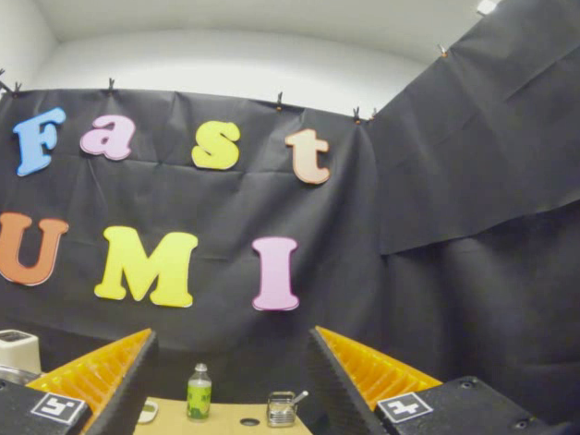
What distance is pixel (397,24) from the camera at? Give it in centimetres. 232.8
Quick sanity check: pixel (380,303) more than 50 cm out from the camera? yes
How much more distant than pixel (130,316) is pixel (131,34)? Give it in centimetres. 135.1
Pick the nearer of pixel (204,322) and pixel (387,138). pixel (204,322)
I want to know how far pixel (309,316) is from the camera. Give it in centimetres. 103.8
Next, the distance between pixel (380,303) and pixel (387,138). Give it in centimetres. 82.0
